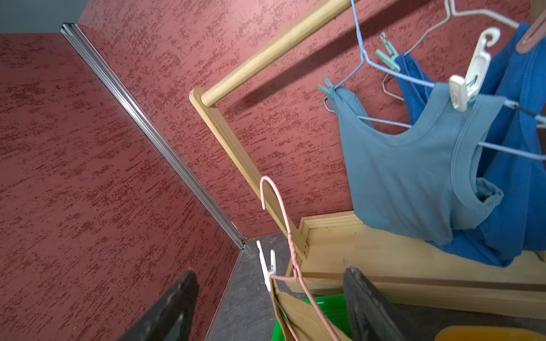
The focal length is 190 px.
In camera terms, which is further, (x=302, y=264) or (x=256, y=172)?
(x=302, y=264)

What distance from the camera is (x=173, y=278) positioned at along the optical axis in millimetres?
649

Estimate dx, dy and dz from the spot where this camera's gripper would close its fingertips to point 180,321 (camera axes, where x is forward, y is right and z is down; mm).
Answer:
(-15, -38, 9)

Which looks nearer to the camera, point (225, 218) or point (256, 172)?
point (256, 172)

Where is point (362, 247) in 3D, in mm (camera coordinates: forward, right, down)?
(577, 277, 221)

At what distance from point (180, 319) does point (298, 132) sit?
1.781ft

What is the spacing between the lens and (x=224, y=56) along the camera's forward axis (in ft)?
1.711

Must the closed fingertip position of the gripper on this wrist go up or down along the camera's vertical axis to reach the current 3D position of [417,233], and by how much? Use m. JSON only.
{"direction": "down", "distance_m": 0.095}

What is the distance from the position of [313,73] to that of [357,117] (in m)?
0.166

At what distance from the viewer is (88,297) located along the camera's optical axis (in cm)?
47.1

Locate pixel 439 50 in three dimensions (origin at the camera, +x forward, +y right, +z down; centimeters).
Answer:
(40.6, 35.8, -23.7)

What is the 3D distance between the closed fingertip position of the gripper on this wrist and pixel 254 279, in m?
0.692

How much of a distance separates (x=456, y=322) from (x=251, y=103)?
25.73 inches

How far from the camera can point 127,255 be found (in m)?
0.559

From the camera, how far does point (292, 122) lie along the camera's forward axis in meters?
0.569

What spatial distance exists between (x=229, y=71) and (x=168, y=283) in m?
0.654

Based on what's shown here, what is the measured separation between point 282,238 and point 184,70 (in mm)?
663

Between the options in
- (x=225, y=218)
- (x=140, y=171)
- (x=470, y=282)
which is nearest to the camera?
(x=470, y=282)

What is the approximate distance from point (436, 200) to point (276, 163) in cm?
43.6

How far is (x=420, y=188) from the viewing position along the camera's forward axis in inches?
13.62

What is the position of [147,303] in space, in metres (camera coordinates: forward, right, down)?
(0.568, -0.366, 0.373)

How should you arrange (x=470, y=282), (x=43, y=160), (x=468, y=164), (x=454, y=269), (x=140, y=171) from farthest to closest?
(x=140, y=171) → (x=43, y=160) → (x=454, y=269) → (x=470, y=282) → (x=468, y=164)

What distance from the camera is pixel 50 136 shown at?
0.494 metres

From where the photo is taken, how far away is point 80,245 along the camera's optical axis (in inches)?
19.05

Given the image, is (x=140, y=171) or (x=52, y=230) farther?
(x=140, y=171)

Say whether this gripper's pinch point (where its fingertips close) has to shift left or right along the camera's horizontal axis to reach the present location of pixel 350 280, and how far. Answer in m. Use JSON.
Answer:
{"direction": "right", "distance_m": 0.037}

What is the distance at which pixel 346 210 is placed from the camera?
701 mm
